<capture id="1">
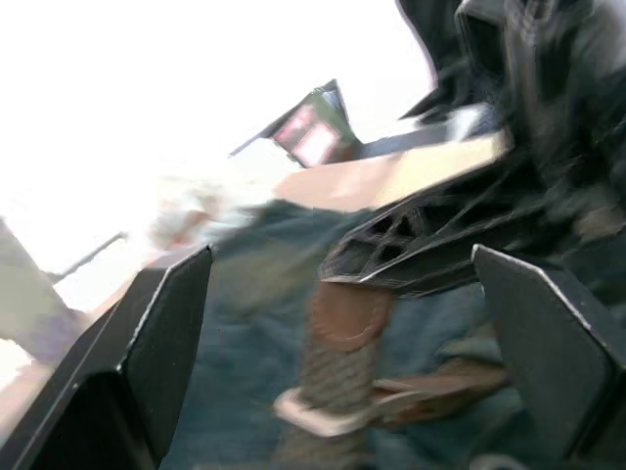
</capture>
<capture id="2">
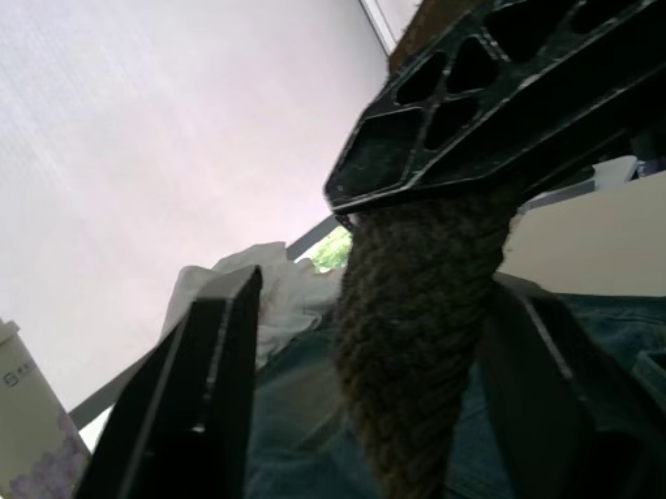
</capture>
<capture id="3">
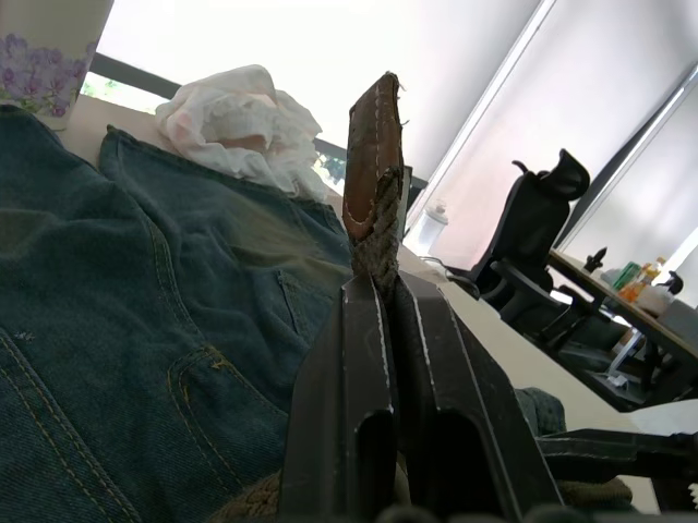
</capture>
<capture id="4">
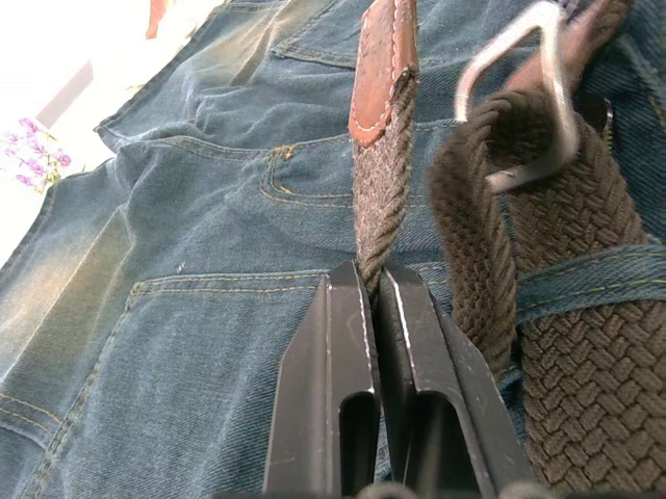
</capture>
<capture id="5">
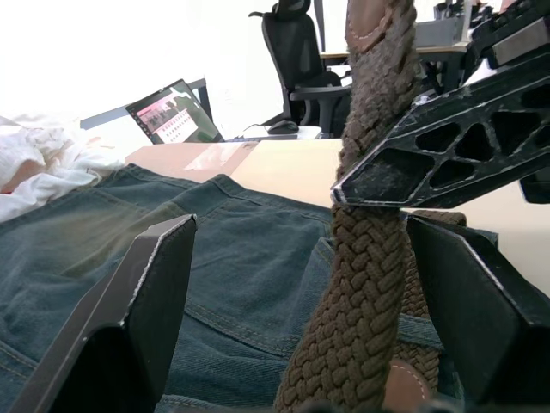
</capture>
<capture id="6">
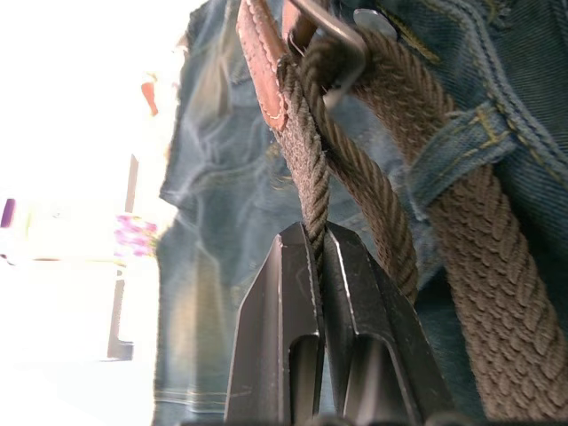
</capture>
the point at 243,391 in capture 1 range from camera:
286 millimetres
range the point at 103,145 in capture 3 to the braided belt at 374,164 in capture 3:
370 millimetres
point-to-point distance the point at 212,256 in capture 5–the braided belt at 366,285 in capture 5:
213 millimetres
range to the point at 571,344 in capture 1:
64 millimetres
